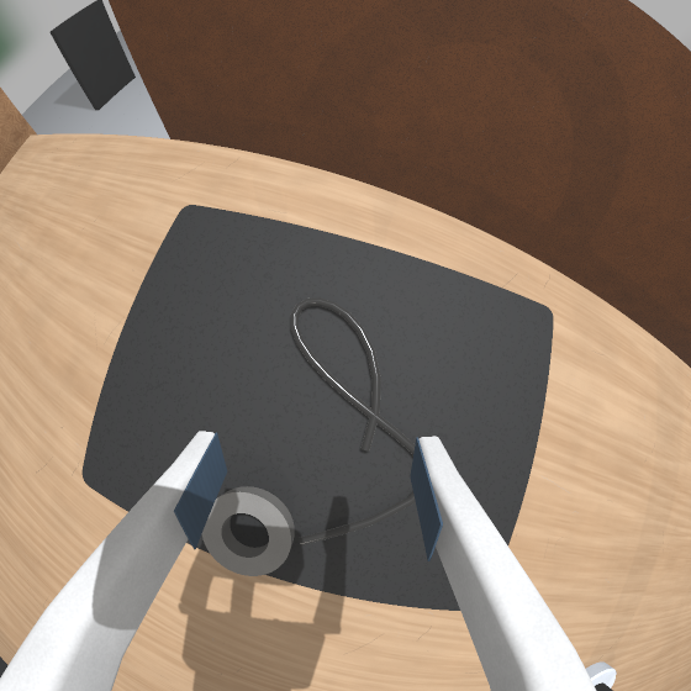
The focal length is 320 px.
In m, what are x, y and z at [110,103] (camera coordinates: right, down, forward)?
(-1.785, -1.842, 1.472)

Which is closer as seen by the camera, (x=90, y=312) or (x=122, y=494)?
(x=122, y=494)

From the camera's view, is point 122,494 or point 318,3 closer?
point 122,494

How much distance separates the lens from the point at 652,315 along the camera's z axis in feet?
1.858

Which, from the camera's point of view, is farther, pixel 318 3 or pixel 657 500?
pixel 318 3

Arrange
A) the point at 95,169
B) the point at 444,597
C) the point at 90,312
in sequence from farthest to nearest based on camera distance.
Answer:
the point at 95,169 > the point at 90,312 > the point at 444,597

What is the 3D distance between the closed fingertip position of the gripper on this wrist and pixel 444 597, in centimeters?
19.4

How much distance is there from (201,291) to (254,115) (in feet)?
1.899

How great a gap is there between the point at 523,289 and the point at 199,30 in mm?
703

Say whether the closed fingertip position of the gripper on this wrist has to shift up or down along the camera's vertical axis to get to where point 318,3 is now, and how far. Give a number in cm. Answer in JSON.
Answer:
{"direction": "up", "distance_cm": 54.8}

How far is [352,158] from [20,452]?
0.743 metres

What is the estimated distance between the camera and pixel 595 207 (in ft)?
1.423

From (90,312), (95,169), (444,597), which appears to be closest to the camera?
(444,597)

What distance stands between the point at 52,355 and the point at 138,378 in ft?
0.381

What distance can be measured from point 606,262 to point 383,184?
0.539 meters

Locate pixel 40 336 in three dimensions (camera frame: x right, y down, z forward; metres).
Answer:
(-0.302, -0.009, 0.216)

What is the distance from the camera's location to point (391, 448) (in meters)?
0.210

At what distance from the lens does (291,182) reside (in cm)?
26.0

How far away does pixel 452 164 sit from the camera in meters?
0.524

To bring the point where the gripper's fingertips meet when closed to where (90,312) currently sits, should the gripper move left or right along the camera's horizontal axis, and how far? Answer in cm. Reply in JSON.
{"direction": "left", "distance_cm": 21.9}

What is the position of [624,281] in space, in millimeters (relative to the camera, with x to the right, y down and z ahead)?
(653, -149, 542)

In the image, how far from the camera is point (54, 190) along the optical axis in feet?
0.852

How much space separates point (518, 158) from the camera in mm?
438

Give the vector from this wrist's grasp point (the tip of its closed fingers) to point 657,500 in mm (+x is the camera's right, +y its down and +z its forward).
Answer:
(347, 131, 101)

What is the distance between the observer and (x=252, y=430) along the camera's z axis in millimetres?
209

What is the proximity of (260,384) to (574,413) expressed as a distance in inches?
10.03

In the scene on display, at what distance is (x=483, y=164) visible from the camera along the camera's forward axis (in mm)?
490
